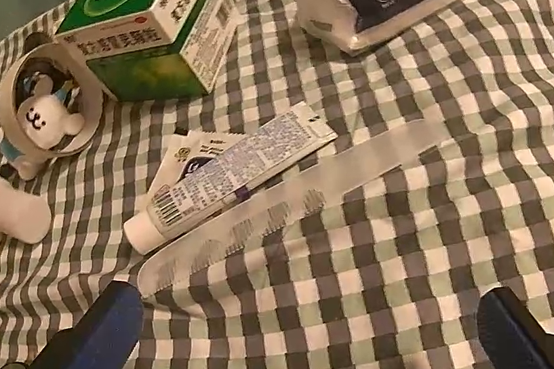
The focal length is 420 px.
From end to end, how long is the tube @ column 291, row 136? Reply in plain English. It comes to about 11.4 cm.
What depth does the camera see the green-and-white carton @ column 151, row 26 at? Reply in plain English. Estimated at 20.6 cm.
